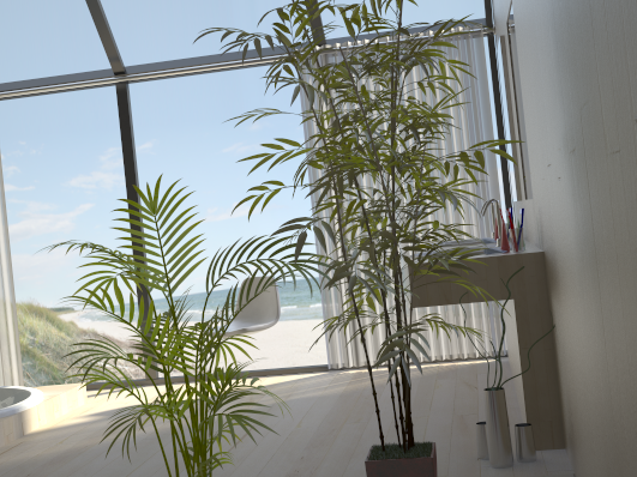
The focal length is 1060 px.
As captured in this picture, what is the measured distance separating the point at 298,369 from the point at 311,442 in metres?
2.20

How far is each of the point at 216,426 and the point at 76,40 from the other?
12670mm

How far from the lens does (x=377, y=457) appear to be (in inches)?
124

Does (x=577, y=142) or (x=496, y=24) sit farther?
(x=496, y=24)

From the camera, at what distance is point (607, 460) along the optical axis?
261cm

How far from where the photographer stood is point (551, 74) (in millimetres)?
3012

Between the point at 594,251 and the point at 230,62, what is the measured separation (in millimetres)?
4755

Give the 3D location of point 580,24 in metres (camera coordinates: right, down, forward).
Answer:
(0.54, -0.44, 2.21)

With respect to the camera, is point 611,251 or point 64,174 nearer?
point 611,251

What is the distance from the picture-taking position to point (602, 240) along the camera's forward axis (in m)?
2.22

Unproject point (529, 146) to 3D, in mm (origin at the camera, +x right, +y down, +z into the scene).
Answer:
(864, -377, 4384)

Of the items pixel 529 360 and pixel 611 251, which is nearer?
pixel 611 251

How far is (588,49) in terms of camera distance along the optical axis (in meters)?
2.12

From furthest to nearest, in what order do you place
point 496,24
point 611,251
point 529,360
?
point 496,24
point 529,360
point 611,251

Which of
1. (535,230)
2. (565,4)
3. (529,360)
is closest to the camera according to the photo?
(565,4)

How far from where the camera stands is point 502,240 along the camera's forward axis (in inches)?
174

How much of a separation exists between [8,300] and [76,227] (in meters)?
9.85

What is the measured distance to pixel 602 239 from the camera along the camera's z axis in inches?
87.4

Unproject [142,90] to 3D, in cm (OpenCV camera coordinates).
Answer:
(-288, -242, 1716)

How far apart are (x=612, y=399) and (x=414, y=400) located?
10.7ft

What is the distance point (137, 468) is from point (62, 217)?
12671 millimetres

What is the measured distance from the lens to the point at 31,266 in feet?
54.3

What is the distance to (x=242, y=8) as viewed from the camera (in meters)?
17.3
